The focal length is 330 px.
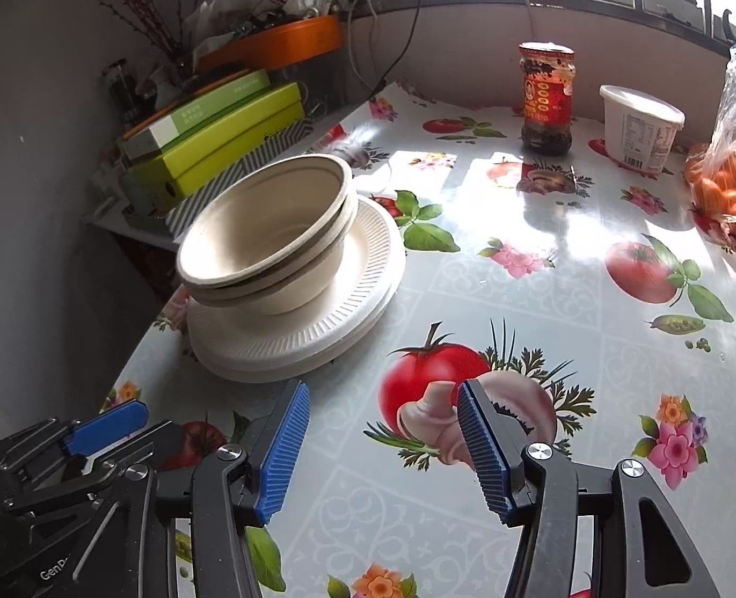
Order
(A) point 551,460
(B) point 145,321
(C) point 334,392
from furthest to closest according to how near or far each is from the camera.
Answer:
(B) point 145,321 → (C) point 334,392 → (A) point 551,460

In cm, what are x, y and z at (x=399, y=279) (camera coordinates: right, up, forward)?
(2.1, 1.3, 21.8)

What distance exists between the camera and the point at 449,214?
0.921 ft

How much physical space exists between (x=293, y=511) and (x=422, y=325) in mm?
137

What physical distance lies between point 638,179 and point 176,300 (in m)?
0.515

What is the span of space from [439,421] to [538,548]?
0.405 feet

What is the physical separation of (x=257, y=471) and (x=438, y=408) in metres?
0.120

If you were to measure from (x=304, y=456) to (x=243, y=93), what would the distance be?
53.5cm

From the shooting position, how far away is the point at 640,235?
21.4 cm

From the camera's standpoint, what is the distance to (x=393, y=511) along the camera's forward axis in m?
0.138

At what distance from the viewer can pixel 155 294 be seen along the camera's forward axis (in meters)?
0.996

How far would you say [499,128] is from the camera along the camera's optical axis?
406mm

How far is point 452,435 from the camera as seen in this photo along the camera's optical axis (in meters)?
0.158

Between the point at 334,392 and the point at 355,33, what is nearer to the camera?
the point at 334,392

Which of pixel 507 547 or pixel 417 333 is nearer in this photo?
pixel 507 547

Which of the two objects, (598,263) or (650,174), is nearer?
(598,263)

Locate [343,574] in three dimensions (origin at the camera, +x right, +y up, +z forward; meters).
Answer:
(-0.013, -0.134, 0.119)

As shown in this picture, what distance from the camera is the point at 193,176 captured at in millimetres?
386

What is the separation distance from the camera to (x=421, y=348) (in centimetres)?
19.8

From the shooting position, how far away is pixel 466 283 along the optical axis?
0.736ft

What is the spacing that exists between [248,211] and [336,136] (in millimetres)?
213

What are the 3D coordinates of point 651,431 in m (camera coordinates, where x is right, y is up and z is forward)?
(0.156, -0.074, 0.121)

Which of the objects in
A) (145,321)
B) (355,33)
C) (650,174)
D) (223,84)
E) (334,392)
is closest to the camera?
(334,392)
